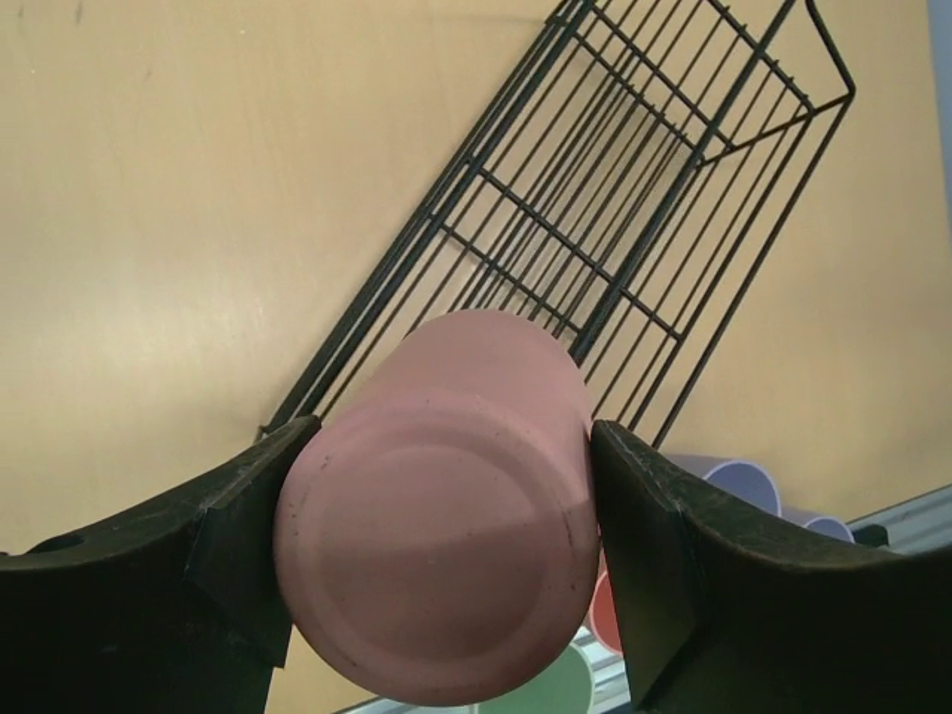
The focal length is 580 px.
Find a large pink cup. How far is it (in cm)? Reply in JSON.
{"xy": [438, 531], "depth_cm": 11.4}
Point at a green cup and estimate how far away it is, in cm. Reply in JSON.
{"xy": [563, 690], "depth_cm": 41.4}
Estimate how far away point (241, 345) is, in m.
0.437
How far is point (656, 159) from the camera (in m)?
0.547
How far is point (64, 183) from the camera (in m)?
0.400
